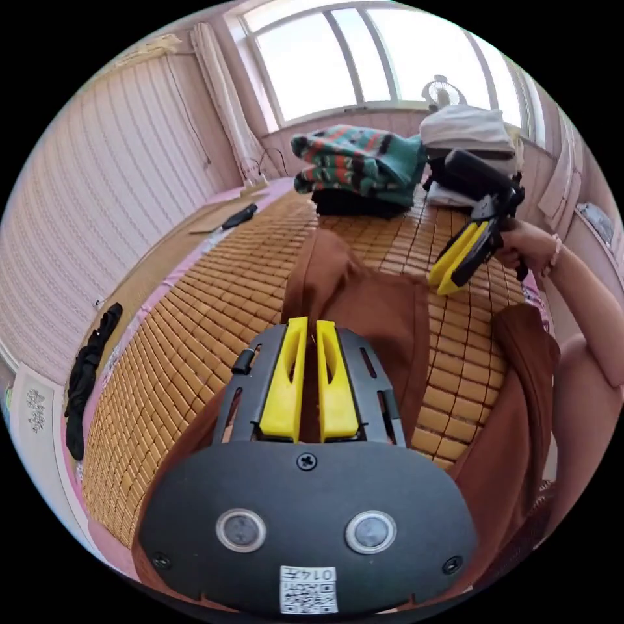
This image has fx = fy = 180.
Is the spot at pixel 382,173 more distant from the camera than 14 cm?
yes
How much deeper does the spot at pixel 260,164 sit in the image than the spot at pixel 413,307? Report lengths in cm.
101.8
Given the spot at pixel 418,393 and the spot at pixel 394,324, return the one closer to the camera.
spot at pixel 418,393
